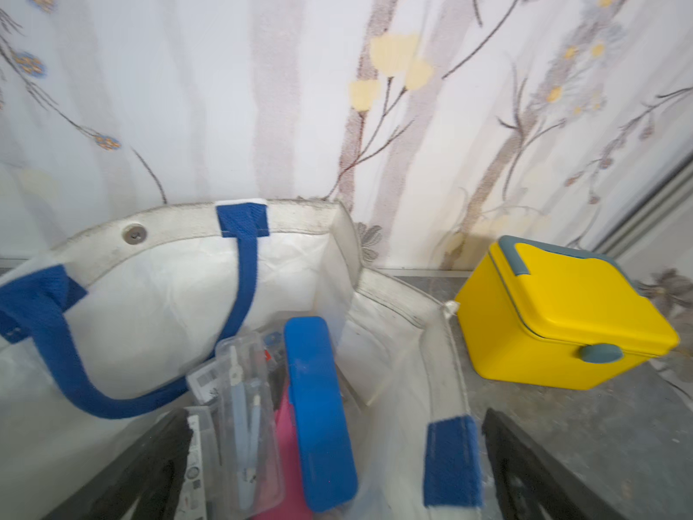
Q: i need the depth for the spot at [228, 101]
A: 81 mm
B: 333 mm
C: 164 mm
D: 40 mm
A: B
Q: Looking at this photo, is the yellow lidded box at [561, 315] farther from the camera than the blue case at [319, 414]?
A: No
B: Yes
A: B
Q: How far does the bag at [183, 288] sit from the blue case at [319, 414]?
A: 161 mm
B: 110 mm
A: A
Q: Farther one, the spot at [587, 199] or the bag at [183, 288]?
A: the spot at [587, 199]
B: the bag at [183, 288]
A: A
